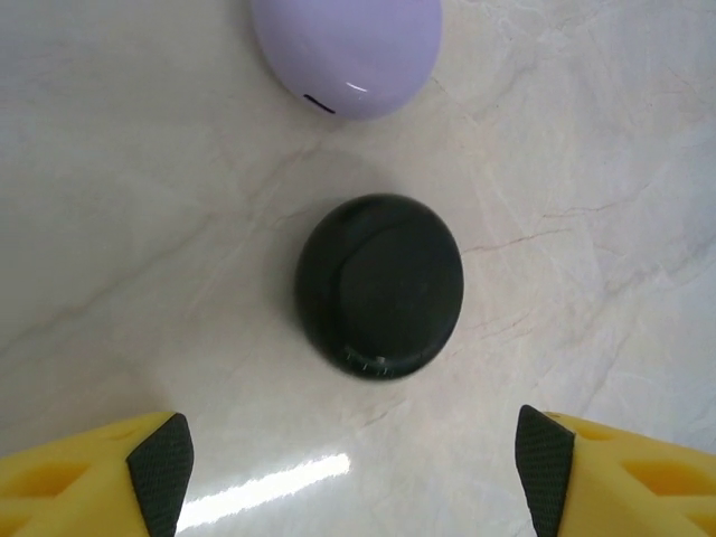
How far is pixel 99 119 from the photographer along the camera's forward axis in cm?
8.9

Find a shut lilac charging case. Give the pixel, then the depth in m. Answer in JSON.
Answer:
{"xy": [348, 52], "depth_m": 0.099}

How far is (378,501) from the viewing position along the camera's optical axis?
137mm

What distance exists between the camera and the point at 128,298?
9.4 centimetres

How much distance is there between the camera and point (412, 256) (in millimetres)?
113

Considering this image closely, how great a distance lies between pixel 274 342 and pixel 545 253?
0.12m

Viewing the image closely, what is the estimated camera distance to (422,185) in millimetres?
137

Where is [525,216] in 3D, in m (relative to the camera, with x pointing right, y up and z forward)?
(0.066, 0.020, 0.166)

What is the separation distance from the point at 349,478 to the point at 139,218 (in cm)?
9.3

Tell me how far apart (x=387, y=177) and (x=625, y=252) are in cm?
14.7

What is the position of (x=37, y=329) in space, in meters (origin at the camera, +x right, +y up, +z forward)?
(-0.062, -0.012, 0.086)

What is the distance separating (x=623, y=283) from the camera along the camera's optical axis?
0.691ft

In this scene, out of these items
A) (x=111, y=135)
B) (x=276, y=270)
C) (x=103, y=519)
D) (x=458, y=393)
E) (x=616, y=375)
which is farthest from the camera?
(x=616, y=375)

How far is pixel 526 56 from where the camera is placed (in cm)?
16.0

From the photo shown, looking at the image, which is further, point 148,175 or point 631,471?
point 148,175

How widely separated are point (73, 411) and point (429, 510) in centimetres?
11.6

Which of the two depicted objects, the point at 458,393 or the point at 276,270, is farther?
the point at 458,393

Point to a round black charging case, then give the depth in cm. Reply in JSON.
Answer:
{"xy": [382, 286], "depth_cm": 11.0}

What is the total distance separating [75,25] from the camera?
8.6 centimetres
